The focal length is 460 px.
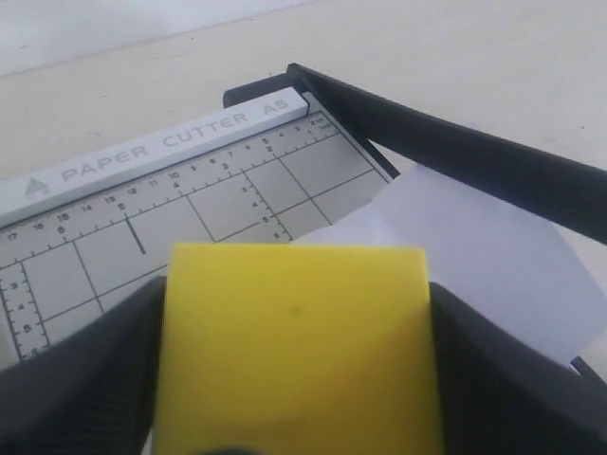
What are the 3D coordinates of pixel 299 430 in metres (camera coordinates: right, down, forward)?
(0.000, 0.044, 0.091)

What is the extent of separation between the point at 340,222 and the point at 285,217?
0.025 meters

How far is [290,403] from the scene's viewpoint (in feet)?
0.303

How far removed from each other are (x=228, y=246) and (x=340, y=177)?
5.16 inches

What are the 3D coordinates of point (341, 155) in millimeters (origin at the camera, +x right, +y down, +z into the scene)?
(23, -27, 236)

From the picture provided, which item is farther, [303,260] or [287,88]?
[287,88]

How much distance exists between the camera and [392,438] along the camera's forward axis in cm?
9.2

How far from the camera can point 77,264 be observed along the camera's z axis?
18.8 cm

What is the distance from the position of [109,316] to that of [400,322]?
6.0 cm

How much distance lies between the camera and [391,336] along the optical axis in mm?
99

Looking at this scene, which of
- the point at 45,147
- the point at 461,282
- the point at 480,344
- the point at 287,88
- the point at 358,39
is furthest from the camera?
the point at 358,39

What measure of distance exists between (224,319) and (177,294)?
0.012 meters

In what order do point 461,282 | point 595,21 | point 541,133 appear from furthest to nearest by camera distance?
point 595,21 > point 541,133 > point 461,282

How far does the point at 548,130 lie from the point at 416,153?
16.3 centimetres

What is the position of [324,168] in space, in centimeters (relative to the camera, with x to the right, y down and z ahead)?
(1.4, -2.0, 23.0)

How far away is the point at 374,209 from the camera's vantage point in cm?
20.6

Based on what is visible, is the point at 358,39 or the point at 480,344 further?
the point at 358,39

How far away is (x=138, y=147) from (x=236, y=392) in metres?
0.157

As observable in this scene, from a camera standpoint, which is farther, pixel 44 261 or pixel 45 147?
pixel 45 147

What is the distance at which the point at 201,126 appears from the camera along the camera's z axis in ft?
0.756

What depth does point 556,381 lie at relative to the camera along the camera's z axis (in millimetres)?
72

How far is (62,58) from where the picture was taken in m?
0.324

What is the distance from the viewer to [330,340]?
0.318ft
